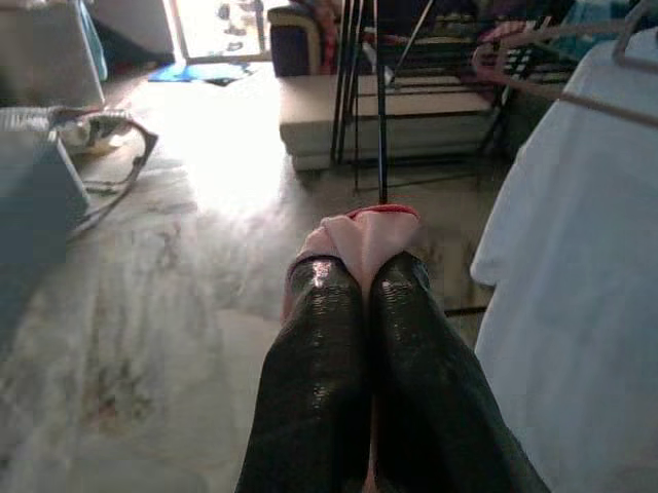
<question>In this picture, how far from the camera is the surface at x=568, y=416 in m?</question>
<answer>Roughly 0.616 m.</answer>
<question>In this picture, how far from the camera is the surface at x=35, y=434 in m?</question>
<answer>Roughly 0.763 m.</answer>
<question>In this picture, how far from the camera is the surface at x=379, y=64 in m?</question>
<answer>Roughly 0.769 m.</answer>
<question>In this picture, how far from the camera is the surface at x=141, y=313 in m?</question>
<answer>Roughly 0.962 m.</answer>
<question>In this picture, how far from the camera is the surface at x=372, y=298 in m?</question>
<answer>Roughly 0.075 m.</answer>
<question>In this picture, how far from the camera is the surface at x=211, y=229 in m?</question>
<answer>Roughly 1.211 m.</answer>
